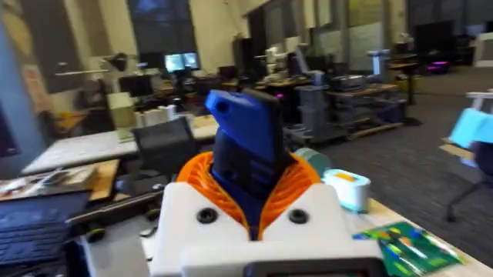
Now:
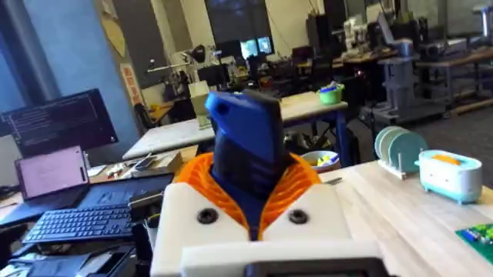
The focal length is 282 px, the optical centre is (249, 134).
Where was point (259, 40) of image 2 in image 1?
[186, 55]
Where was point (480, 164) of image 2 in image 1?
[369, 181]
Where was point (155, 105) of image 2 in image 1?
[66, 114]
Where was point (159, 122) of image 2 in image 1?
[69, 133]
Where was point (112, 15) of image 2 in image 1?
[16, 8]
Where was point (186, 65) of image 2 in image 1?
[103, 72]
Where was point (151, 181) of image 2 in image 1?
[63, 199]
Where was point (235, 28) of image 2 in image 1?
[160, 39]
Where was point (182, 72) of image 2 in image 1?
[99, 80]
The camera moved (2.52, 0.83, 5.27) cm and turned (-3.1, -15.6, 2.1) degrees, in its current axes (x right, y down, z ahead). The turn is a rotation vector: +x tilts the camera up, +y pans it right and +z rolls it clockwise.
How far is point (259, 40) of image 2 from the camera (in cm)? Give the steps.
Match in image 1: (186, 55)
Lens distortion: small
With the camera's turn undone = (186, 55) rotated by (3.1, 15.6, -2.1) degrees = (260, 41)
Shift in x = 260 - 259 = 1 px, too small to triangulate
Depth ≈ 538.6 cm
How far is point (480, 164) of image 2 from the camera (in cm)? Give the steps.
Match in image 1: (369, 181)
Lens distortion: small
With the camera's turn undone = (369, 181) rotated by (3.1, 15.6, -2.1) degrees = (475, 166)
Shift in x = 475 - 480 = -5 px, too small to triangulate
Depth ≈ 62.8 cm
